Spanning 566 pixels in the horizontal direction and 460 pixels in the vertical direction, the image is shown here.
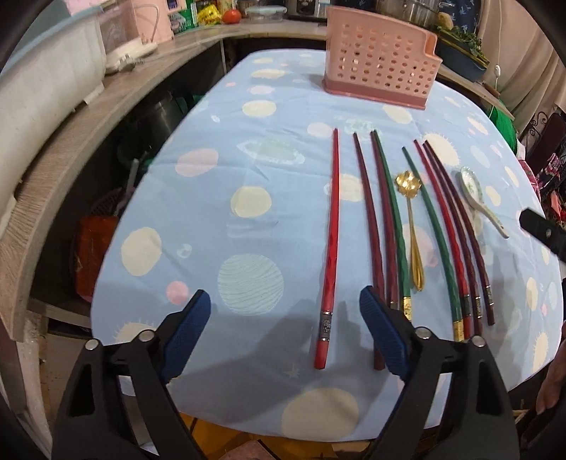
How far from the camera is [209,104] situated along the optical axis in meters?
0.27

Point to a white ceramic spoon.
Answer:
(479,199)

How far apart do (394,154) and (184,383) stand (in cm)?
30.1

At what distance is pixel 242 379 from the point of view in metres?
0.12

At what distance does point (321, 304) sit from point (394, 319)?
0.07 m

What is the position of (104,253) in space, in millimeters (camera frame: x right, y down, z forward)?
(-315, 42, 284)

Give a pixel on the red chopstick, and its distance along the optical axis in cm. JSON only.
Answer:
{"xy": [328, 247], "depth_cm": 16.5}

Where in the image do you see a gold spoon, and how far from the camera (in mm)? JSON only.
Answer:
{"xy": [412, 226], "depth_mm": 175}

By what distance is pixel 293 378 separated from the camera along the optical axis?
0.12m

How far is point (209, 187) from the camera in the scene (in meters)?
0.20

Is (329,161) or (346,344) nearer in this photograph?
(346,344)

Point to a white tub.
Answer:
(38,95)

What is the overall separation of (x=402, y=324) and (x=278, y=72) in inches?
16.84

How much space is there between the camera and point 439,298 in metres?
0.14

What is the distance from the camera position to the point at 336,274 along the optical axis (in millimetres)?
156

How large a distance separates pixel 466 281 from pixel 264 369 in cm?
19.3

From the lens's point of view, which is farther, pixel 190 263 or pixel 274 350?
pixel 190 263

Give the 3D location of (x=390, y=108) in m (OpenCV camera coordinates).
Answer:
(0.166, -0.188, 0.270)

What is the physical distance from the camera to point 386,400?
0.11 meters

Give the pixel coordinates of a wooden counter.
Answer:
(81,134)

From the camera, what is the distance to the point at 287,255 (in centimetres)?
16.3

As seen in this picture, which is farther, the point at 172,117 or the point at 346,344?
the point at 172,117

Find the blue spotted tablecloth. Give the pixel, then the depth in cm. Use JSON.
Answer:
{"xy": [247, 197], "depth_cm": 18.9}
